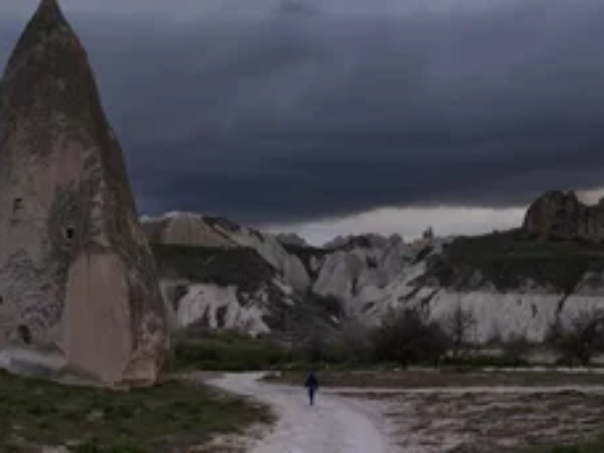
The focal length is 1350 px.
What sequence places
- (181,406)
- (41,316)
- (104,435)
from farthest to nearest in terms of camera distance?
(41,316) → (181,406) → (104,435)

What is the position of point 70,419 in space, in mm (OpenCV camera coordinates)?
(-4648, 3906, 27975)

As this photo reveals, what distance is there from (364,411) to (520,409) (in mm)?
5124

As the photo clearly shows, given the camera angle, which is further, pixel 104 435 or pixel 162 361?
pixel 162 361

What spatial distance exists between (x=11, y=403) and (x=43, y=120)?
15835mm

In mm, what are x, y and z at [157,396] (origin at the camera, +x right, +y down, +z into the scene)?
(-4175, 4944, 40131)

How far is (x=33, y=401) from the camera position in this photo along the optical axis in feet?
105

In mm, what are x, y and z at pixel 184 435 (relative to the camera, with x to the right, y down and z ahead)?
(-2314, 4145, 27203)

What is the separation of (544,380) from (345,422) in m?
16.3

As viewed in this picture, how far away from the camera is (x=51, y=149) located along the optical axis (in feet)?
143

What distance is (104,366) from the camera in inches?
1633

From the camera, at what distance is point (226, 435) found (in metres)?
27.8

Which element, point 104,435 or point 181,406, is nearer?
point 104,435

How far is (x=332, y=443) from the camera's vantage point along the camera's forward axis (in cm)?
2642

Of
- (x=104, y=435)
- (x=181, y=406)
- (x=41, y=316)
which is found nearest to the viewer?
(x=104, y=435)

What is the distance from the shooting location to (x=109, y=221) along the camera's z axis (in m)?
42.8

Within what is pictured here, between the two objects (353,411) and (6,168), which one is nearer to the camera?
(353,411)

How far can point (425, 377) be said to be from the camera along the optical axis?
176 feet

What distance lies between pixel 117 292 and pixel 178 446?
17.5m

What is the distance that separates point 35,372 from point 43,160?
679cm

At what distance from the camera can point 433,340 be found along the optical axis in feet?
237

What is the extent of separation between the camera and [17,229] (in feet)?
141

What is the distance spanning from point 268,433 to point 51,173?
17.0m
